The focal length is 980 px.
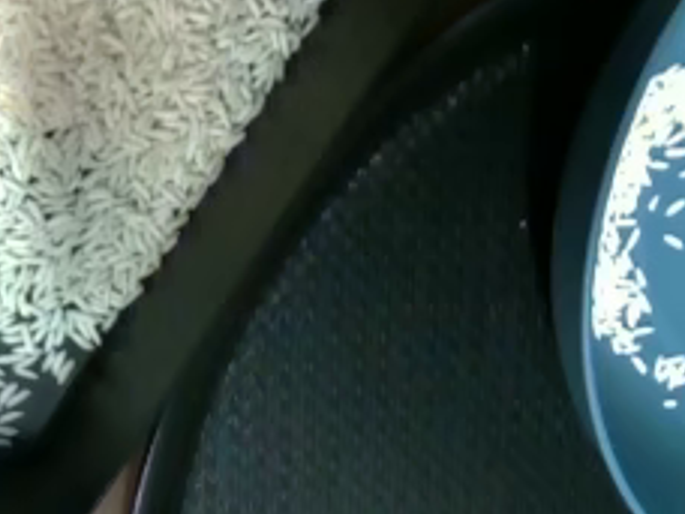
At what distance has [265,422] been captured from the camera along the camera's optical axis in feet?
0.792

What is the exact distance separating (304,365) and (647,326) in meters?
0.094

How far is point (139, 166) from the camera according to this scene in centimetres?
22.5

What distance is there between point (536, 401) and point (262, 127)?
0.346ft

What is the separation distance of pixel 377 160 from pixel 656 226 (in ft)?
0.251

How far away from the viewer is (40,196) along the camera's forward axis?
0.219 m

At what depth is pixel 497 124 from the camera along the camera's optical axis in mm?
253

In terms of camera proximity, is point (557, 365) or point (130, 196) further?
point (557, 365)

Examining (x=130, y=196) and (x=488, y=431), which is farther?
(x=488, y=431)

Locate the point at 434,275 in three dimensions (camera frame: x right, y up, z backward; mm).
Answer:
(22, -5, -253)

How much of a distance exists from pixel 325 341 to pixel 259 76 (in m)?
0.066

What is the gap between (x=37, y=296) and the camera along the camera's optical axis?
8.70 inches

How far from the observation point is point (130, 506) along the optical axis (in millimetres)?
222

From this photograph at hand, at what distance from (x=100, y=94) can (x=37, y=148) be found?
0.019m

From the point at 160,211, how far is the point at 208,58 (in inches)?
1.44

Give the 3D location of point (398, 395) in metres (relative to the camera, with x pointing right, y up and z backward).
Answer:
(0.014, -0.036, -0.253)

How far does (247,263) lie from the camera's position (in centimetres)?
21.6

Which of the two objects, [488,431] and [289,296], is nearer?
[289,296]

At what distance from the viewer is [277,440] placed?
0.243 m

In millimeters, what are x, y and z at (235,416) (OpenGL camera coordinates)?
(-27, -40, -238)

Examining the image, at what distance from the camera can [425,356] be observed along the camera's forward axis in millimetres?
255
